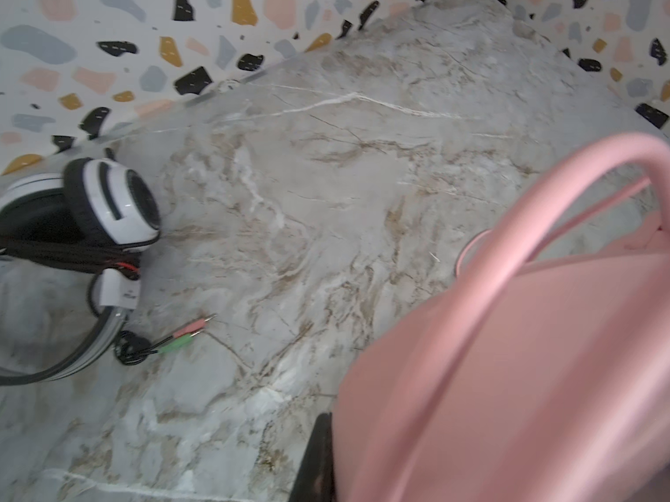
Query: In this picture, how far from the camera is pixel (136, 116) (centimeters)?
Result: ~48.1 centimeters
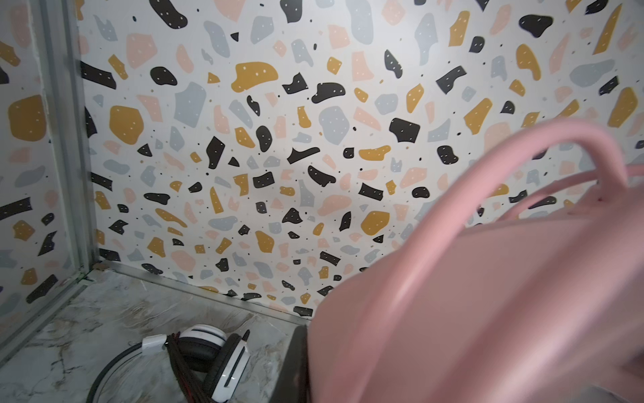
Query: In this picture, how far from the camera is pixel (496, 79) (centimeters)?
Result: ~37.1 centimeters
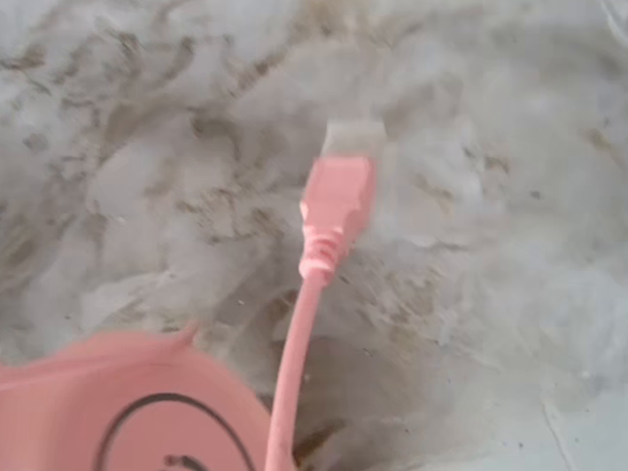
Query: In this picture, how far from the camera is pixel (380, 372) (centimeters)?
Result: ~22.0 centimeters
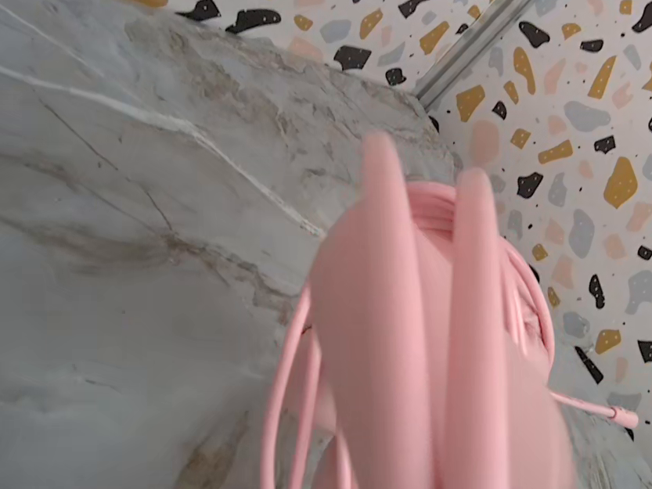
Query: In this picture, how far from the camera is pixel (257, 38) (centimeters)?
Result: ~57.5 centimeters
